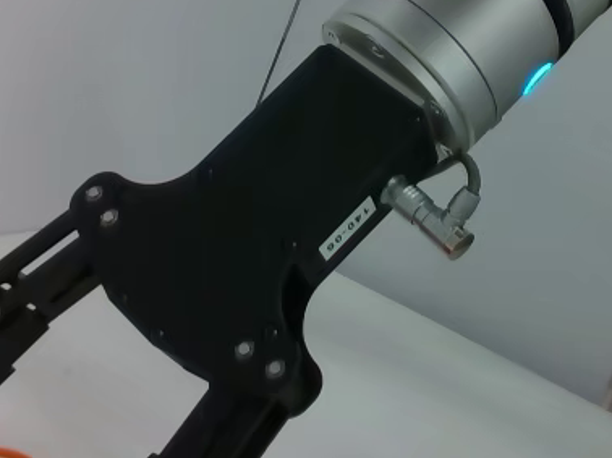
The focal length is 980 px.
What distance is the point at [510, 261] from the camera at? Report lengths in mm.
Roughly 838 mm.

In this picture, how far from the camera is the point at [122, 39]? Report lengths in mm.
683 mm from the camera.

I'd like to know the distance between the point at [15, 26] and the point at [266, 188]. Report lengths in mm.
It comes to 398 mm.

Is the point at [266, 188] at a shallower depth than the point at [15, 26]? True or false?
True

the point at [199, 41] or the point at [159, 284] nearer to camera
Pretty sure it's the point at [159, 284].

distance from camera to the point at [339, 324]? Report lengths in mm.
It's 734 mm away.

